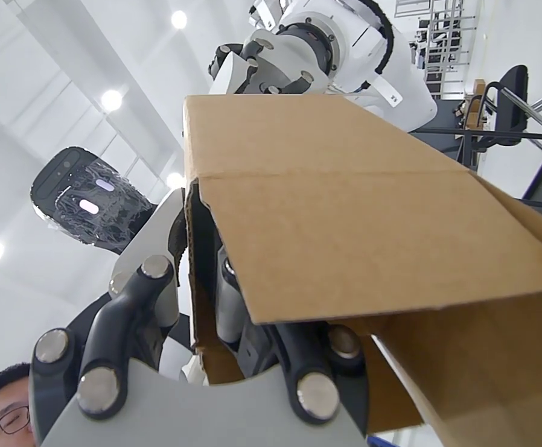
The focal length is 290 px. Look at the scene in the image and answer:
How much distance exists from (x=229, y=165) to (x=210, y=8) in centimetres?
653.6

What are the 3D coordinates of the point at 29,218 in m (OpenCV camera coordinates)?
(-3.087, -0.033, 3.213)

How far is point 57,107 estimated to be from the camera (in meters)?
3.163

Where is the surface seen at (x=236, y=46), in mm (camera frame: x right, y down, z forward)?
(-25, -127, 197)

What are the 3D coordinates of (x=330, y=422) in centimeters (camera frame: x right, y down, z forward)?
(1.1, 3.8, 6.0)

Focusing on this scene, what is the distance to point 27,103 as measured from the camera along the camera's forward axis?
2898 mm

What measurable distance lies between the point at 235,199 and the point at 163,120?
185.89 inches

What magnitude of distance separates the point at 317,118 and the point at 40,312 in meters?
4.644

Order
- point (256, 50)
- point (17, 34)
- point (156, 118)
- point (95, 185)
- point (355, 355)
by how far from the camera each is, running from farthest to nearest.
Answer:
1. point (156, 118)
2. point (17, 34)
3. point (95, 185)
4. point (256, 50)
5. point (355, 355)

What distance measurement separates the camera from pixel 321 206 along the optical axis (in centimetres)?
8.3

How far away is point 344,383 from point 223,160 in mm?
69

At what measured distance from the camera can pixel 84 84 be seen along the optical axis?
11.376 ft

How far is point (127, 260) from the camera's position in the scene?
0.092 m

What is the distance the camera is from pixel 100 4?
333.8cm

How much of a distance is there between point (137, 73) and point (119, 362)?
15.233 ft

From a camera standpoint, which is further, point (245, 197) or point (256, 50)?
point (256, 50)

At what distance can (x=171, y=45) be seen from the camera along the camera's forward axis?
438.9 cm

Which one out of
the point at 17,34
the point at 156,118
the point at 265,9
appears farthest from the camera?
the point at 156,118

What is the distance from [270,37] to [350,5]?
0.345 ft

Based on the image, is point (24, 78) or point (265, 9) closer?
point (265, 9)

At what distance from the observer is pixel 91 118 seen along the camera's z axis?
11.556 ft

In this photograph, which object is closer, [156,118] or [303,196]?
[303,196]

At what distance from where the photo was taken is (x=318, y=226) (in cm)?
7.8
